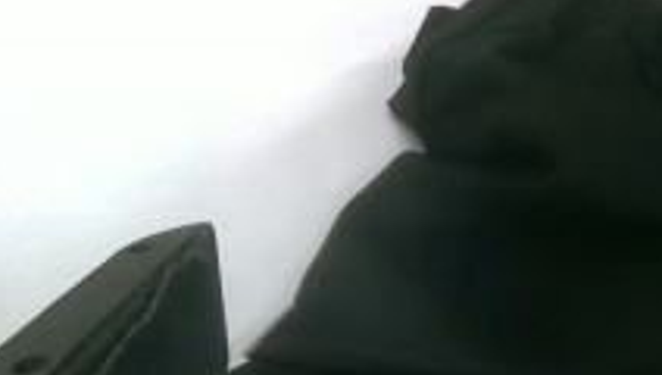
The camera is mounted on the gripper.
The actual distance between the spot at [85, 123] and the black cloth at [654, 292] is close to 19.3 centimetres.
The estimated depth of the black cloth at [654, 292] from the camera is 16.7 centimetres.
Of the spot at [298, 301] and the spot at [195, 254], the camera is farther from the spot at [298, 301].
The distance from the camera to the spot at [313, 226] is 22.2 centimetres.
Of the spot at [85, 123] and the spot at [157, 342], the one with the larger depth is the spot at [85, 123].
